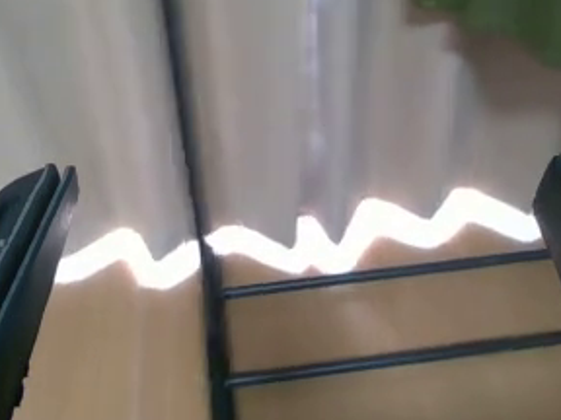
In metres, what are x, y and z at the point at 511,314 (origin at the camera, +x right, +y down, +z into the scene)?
(0.357, 0.161, 0.997)

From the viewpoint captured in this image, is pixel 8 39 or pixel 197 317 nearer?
pixel 8 39

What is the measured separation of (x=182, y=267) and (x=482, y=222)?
1.738ft

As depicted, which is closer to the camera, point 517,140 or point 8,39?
point 8,39

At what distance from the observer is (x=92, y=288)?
3.501 ft

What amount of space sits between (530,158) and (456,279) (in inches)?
9.03

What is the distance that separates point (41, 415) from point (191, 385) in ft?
0.731

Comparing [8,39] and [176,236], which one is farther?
[176,236]

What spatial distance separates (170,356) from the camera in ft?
3.175

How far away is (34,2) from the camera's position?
76.4 cm

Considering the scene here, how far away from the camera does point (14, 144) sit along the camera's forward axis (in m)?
0.918

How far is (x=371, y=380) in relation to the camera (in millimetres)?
923

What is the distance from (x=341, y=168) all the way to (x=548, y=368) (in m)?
0.422

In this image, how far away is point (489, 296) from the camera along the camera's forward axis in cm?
102.1

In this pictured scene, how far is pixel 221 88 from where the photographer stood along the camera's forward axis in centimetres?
91.6

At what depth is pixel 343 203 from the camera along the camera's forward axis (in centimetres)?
102.6

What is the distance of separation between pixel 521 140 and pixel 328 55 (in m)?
0.374

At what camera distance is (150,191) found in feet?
3.181

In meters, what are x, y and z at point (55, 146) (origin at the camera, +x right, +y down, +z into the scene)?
(-0.340, -0.097, 0.924)

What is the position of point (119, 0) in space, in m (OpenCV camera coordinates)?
(-0.196, -0.254, 0.743)

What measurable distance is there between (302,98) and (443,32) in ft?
0.674
